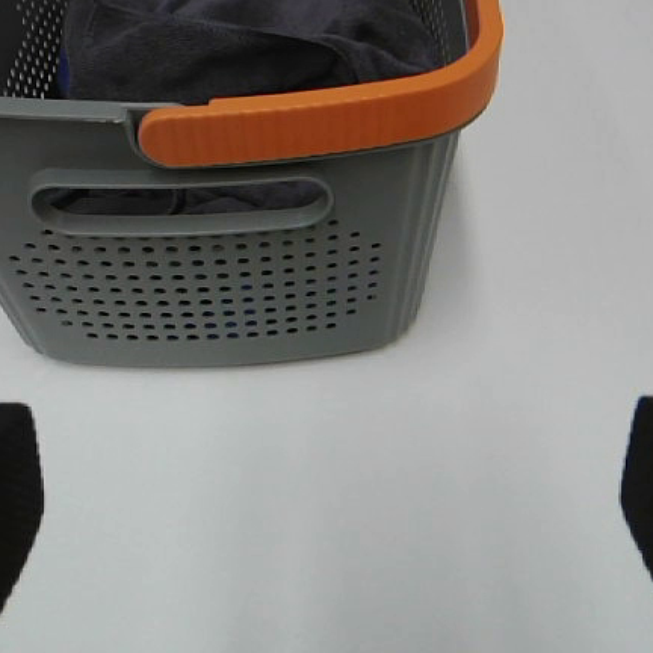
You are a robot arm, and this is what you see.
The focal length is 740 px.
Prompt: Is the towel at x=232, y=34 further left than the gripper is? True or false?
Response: true

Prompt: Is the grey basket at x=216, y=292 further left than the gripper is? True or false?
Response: true

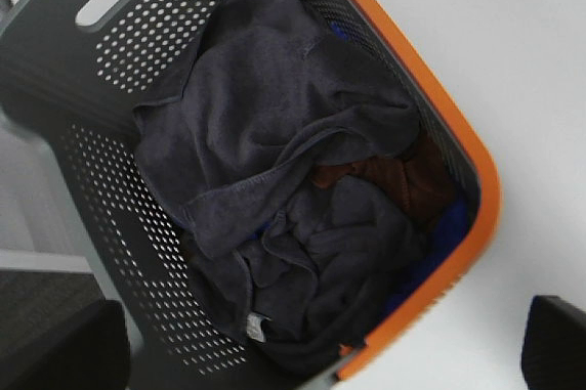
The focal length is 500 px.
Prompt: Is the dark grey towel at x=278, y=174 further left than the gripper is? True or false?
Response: true

